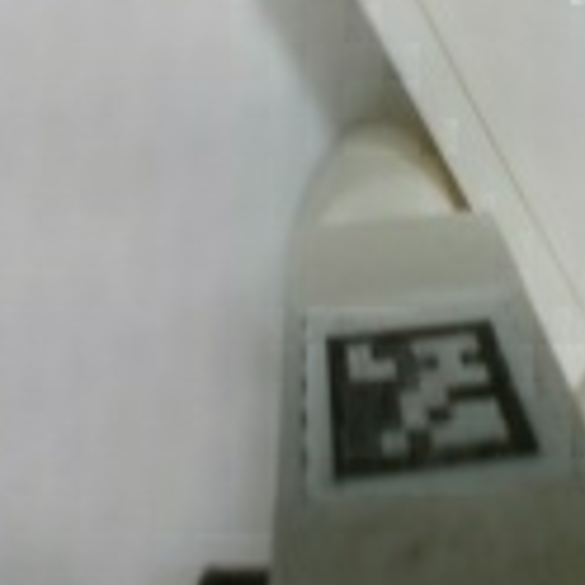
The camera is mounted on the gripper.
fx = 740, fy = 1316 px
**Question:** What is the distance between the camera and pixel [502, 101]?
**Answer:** 0.112 m

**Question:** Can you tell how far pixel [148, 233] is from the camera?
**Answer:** 0.144 m

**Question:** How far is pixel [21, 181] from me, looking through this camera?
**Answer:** 0.144 m

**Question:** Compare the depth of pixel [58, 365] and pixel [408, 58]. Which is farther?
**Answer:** pixel [58, 365]

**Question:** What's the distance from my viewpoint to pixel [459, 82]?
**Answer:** 0.112 m

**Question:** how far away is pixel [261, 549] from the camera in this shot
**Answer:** 0.153 m

